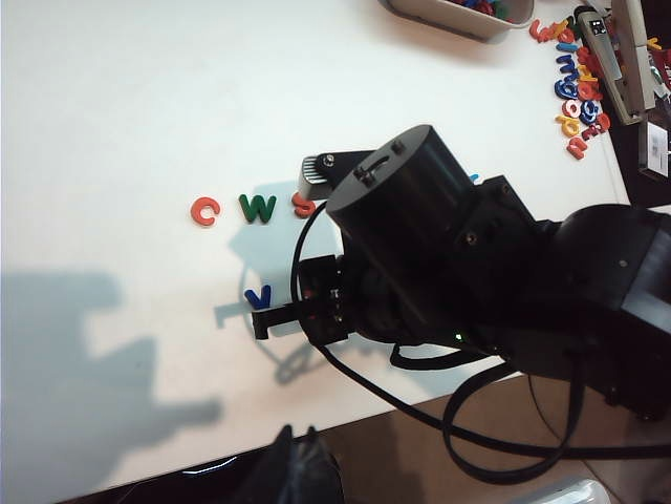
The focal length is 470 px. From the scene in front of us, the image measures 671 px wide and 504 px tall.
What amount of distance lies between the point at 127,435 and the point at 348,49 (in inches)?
16.06

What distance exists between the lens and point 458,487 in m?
1.293

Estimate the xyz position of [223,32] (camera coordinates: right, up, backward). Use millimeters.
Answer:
(-113, 207, -447)

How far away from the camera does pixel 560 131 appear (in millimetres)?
588

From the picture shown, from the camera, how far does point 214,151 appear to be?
1.382 ft

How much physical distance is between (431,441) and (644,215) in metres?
1.242

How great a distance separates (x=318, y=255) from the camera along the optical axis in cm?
43.8

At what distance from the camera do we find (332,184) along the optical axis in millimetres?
306

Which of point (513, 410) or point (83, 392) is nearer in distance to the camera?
point (83, 392)

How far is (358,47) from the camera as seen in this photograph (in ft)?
1.643

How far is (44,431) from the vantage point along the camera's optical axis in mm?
335

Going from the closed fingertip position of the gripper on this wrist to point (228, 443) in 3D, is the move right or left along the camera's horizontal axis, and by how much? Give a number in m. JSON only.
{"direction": "left", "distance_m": 0.083}

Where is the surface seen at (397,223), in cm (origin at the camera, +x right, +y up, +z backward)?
(2.2, 1.2, -19.1)

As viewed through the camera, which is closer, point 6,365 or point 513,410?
point 6,365

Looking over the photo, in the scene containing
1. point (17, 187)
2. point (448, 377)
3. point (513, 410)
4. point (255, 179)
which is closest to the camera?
point (17, 187)

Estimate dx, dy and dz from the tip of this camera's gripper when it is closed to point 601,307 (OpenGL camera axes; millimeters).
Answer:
(92, 21, -59)

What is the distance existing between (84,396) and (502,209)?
32.1cm

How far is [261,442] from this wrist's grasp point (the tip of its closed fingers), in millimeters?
319

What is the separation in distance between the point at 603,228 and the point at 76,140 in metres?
0.380

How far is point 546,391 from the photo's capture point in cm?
145.6

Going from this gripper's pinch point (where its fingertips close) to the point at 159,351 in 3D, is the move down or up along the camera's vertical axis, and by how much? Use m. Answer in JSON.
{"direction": "down", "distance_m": 0.038}

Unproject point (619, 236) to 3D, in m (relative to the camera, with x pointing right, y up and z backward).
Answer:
(0.097, 0.006, -0.169)

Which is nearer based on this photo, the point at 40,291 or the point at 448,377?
the point at 40,291

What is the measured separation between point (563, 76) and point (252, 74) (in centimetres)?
40.3

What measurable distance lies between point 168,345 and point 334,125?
257 millimetres

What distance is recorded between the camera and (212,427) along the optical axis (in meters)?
0.376

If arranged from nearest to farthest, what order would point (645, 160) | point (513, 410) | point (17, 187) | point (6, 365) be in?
point (6, 365) → point (17, 187) → point (645, 160) → point (513, 410)
